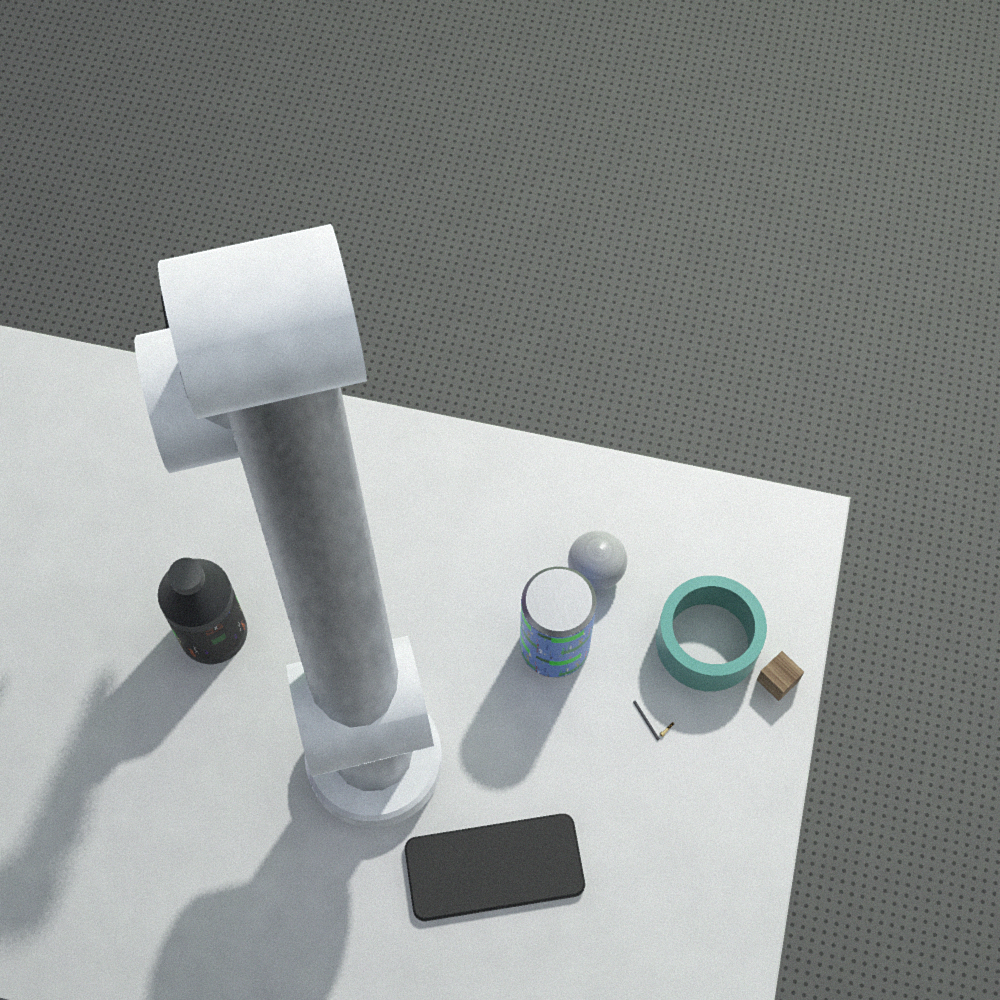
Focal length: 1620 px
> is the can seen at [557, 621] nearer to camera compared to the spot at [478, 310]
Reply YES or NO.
YES
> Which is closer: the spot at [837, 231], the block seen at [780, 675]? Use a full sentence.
For the spot at [837, 231] versus the block seen at [780, 675], closer to the camera is the block seen at [780, 675].
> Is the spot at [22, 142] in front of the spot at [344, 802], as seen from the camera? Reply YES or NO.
NO
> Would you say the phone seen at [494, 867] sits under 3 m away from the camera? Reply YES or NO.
YES
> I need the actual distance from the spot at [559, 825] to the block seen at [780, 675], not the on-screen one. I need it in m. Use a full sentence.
The estimated distance from the block seen at [780, 675] to the spot at [559, 825] is 0.24 m.
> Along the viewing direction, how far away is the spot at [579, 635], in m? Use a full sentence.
Measured from the camera, the spot at [579, 635] is 1.42 m away.
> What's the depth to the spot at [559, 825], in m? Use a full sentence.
Measured from the camera, the spot at [559, 825] is 1.45 m away.
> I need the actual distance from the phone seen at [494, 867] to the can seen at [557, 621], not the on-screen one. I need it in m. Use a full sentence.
The 3D distance between the phone seen at [494, 867] and the can seen at [557, 621] comes to 0.23 m.
